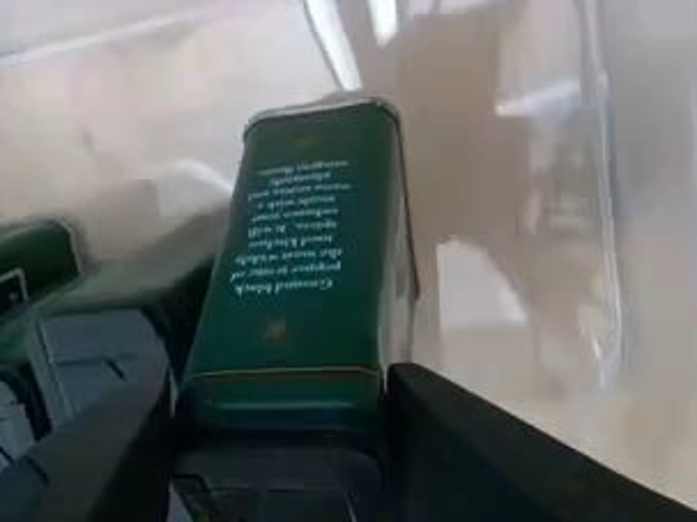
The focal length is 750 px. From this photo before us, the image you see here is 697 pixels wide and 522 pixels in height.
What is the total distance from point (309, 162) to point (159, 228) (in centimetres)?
8.9

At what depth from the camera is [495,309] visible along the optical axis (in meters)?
0.204

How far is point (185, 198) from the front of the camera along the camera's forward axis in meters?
0.207

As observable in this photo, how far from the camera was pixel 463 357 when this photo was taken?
0.686ft

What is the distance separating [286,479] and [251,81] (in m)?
0.126

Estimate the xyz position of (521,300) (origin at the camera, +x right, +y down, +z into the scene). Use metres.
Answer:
(0.043, 0.010, 0.203)

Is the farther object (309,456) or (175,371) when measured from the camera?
(175,371)

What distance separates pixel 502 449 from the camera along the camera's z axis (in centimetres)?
8.0

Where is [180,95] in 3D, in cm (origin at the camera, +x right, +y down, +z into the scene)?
(-4.6, -4.5, 19.9)

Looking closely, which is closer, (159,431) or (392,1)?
(159,431)

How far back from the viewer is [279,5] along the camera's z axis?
0.190 metres

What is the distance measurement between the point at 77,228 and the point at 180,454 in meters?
0.134

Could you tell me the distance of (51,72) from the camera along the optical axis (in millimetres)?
202

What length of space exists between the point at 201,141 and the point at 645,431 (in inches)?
5.49

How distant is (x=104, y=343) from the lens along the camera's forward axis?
0.123 metres

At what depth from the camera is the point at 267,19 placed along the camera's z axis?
0.192 metres

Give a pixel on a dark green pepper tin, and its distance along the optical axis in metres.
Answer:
[297,286], 0.110 metres

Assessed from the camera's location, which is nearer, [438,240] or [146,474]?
[146,474]
